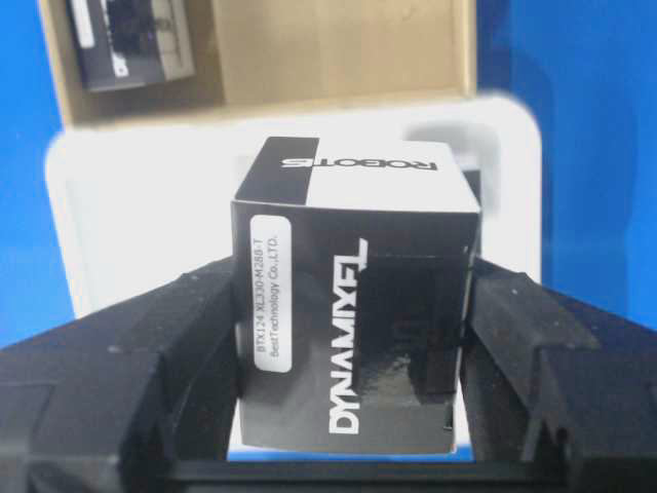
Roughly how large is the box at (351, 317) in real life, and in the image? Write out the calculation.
True size ≈ 7.4 cm
Edge pixels: (347, 452), (358, 139)
Size in pixels = √((358 - 347)² + (452 - 139)²) = 313 px
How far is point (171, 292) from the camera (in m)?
0.119
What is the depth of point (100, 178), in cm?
43.1
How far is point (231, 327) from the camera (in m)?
0.135
